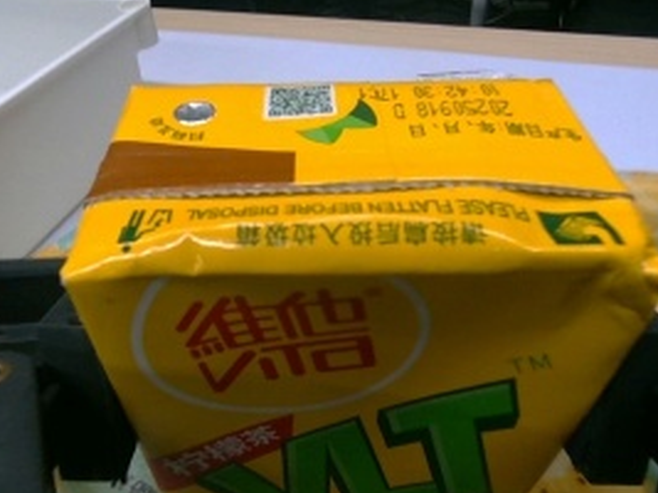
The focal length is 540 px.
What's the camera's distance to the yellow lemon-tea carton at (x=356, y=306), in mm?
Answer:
57 millimeters
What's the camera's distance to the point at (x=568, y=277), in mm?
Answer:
56 millimeters
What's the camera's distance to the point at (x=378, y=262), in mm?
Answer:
54 millimeters
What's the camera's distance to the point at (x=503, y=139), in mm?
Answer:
67 millimeters
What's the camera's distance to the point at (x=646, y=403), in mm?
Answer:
73 millimeters
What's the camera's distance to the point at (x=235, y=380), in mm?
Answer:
64 millimeters
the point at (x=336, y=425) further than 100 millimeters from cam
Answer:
no
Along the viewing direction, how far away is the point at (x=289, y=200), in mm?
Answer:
58 millimeters
